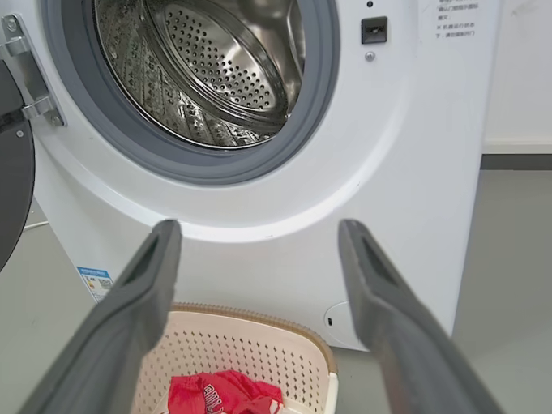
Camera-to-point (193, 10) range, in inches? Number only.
30.4
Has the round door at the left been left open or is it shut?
The round door has been left open.
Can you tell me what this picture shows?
A gripper's two dark fingers reach toward a white front-loading washing machine, with a cream basket holding red fabric on the floor in front of it.
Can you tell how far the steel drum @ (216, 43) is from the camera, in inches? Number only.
31.3
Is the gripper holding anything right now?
No, the gripper's fingers are apart with nothing held between them.
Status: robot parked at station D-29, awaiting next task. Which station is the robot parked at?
The robot is parked at station D-29.
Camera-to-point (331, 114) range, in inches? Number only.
16.7
